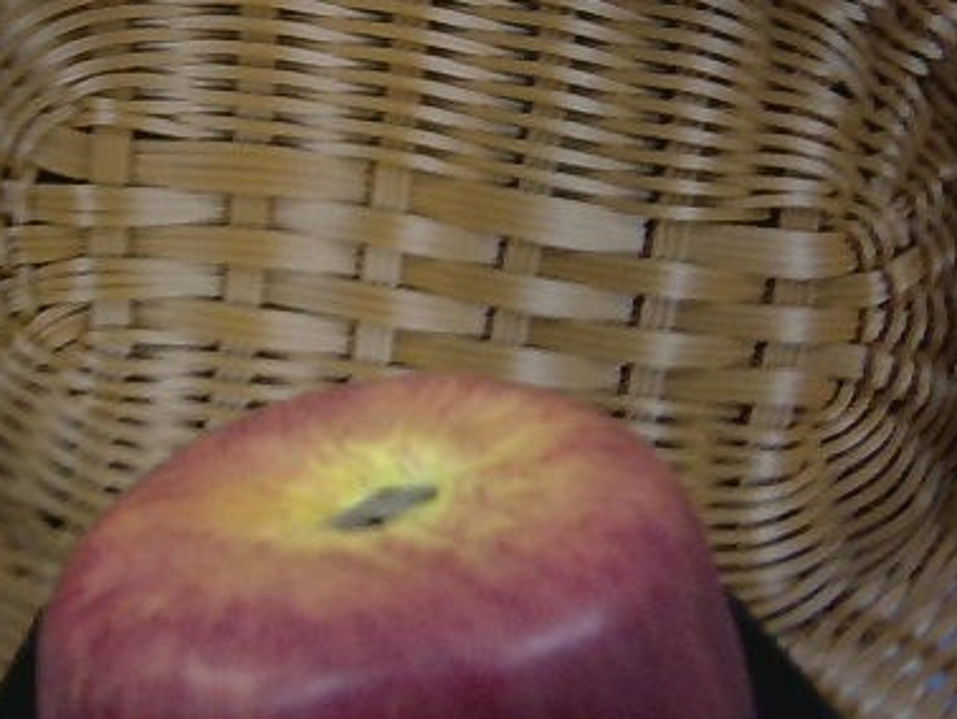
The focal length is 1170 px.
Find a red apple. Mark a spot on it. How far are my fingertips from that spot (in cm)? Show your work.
Where the fingertips would meet: at (385, 649), depth ≈ 16.0 cm
Red apple: at (424, 598), depth ≈ 11.9 cm
Forward = object depth - fingertip depth = 11.9 - 16.0 = -4.1 cm
Right of the fingertips ≈ 0.1 cm
Down from the fingertips ≈ -2.0 cm
Straight-line distance = sqrt(forward^2 + right^2 + down^2) = sqrt((-4.1)^2 + 0.1^2 + (-2.0)^2) = 4.6 cm
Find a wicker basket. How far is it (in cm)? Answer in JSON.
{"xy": [153, 26], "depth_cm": 25.8}
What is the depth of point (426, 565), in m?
0.12
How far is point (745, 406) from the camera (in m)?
0.28
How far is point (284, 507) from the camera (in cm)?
13.9
